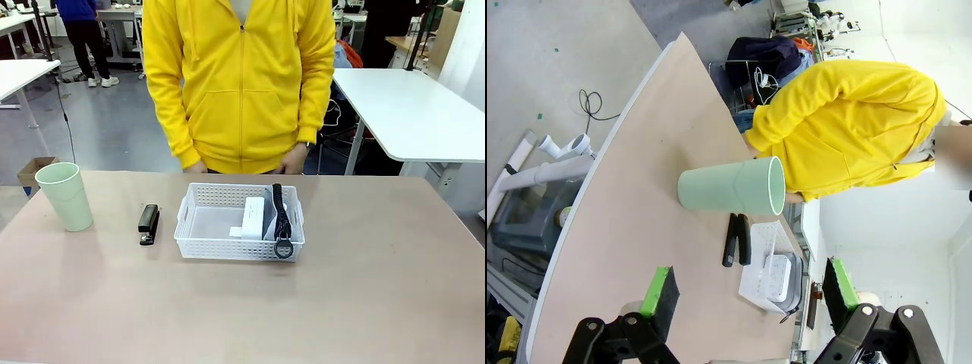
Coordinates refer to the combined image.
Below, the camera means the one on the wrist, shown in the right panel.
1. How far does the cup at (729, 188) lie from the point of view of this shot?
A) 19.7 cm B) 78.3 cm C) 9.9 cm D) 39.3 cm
D
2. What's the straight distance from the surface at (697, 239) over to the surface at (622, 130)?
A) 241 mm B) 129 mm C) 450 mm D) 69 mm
A
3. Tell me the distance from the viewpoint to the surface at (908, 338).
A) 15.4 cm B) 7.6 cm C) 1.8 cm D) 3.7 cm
B
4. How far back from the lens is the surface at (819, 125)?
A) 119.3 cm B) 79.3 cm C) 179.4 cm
B
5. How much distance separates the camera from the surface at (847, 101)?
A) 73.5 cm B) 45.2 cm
A
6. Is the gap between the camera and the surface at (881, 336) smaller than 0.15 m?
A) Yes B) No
A
